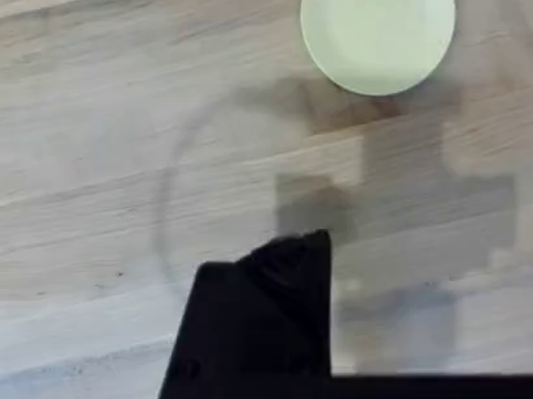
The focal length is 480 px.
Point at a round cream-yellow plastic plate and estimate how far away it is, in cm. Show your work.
Position in the image: (376, 26)
Endpoints: (301, 32), (453, 32)
Apparent size = 453 - 301 = 152 px
Actual size ~ 11.4 cm
Distance from the camera = focal length * actual size / apparent size = 480 * 11.4 / 152 = 36.0 cm
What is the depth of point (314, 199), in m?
0.38
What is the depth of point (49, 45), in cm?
36.5
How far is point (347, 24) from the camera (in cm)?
36.1
